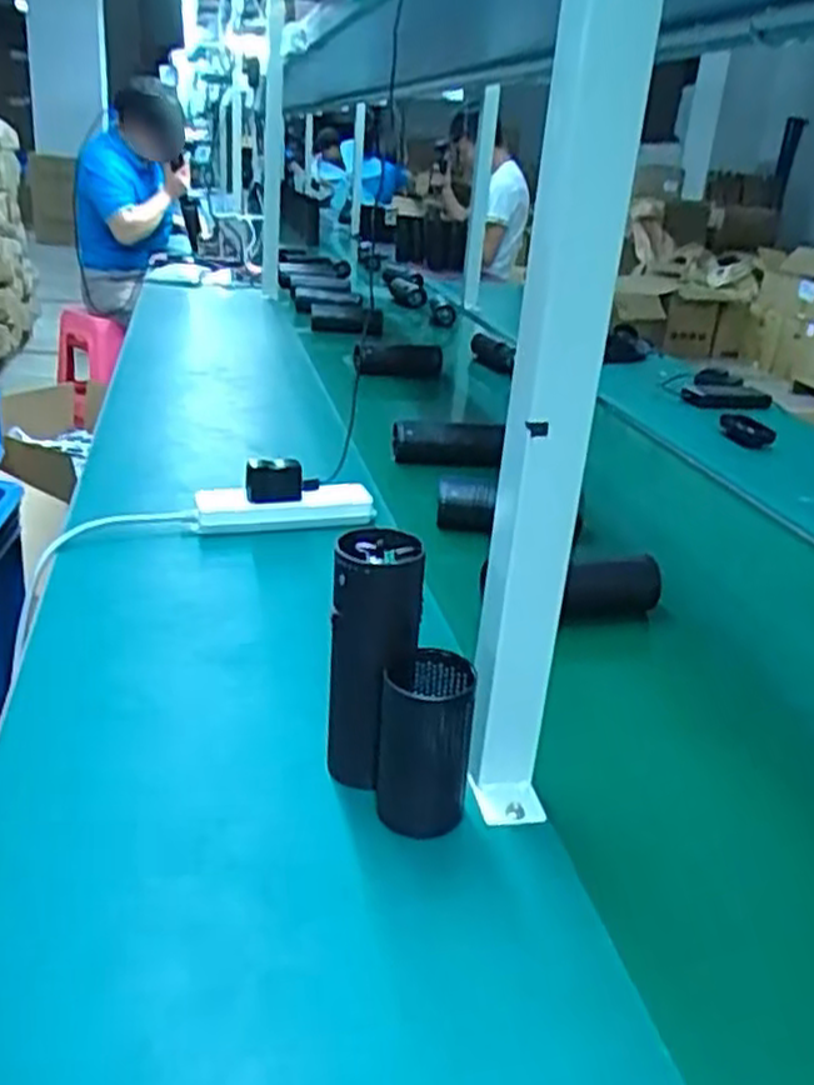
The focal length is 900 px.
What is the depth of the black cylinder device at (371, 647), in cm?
56.4
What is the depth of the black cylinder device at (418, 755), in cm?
54.7
